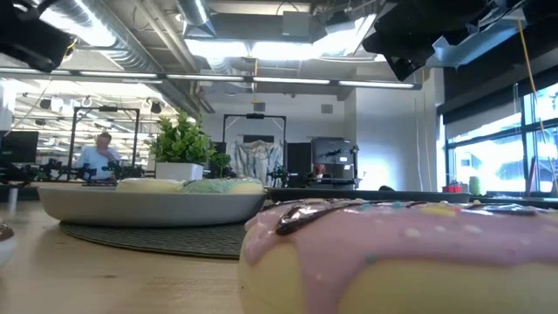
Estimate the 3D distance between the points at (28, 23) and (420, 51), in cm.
34.0
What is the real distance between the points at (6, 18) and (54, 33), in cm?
3.0
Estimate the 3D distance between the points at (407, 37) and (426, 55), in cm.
2.8
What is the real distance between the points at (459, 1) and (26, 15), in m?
0.348
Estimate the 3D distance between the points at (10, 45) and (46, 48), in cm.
2.6
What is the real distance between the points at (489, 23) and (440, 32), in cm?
5.3
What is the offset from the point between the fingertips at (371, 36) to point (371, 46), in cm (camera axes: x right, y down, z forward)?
0.3, 0.5, 1.0
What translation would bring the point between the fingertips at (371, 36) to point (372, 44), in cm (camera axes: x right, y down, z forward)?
0.4, 0.2, 1.1
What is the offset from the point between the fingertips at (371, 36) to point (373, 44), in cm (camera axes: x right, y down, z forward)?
0.5, 0.3, 1.1
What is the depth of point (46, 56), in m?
0.239
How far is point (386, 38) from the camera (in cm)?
26.3
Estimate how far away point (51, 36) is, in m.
0.241
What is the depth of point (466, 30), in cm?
26.6
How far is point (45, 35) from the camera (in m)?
0.238
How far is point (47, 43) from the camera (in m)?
0.239
